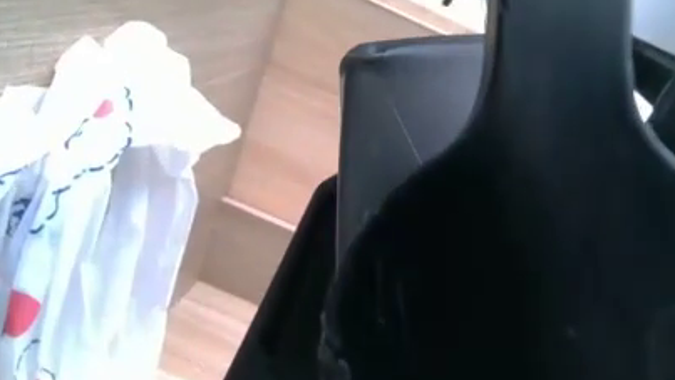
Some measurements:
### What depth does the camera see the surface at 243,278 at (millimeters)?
About 815 millimeters.

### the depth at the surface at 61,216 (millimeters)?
About 309 millimeters.

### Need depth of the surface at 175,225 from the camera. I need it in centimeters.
About 52.1 centimeters.

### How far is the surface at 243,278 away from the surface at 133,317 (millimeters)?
About 300 millimeters.

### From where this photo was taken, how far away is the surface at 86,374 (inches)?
About 18.9 inches.

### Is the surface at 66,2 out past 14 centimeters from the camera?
Yes.

